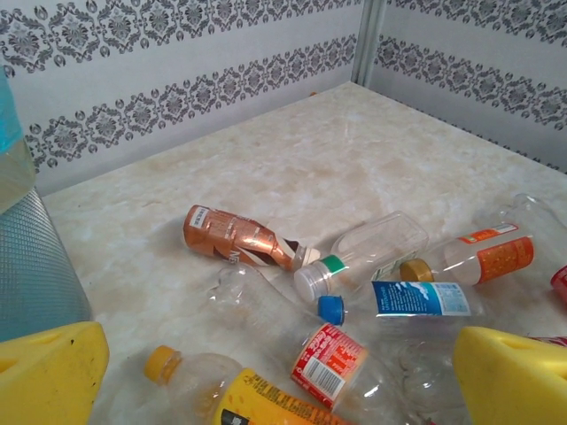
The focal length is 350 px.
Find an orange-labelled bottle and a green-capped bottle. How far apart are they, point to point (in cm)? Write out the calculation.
Orange-labelled bottle: pixel (488, 257), depth ≈ 38.8 cm
Green-capped bottle: pixel (362, 251), depth ≈ 38.9 cm
Offset across the image ≈ 14.2 cm
Depth offset = 38.9 − 38.8 = 0.1 cm
Distance = √(offset across the image² + depth offset²) = √(14.2² + 0.1²) = 14.2 cm
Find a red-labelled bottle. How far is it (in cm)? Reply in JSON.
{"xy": [329, 359], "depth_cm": 29.2}
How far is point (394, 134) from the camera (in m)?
0.690
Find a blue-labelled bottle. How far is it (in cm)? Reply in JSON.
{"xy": [416, 299], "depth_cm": 34.0}
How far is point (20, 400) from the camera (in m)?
0.065
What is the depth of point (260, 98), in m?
0.727
